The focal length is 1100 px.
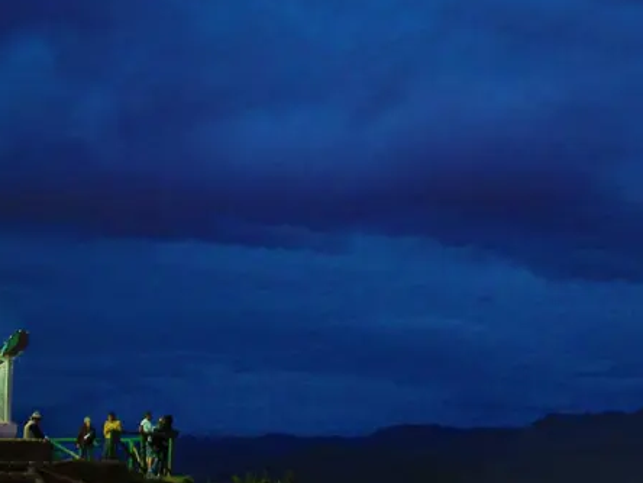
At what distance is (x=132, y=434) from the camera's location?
2161cm

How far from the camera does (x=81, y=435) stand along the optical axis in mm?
20726

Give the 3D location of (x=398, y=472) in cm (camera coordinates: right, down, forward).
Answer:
(400, 1187, 5616)

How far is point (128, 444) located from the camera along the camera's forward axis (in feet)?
70.6

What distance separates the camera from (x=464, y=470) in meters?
58.2

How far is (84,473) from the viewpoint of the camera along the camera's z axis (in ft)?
58.2

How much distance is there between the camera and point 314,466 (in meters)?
54.6

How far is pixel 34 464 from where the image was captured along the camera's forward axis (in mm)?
17071

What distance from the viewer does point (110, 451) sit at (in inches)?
829

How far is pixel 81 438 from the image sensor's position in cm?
2063
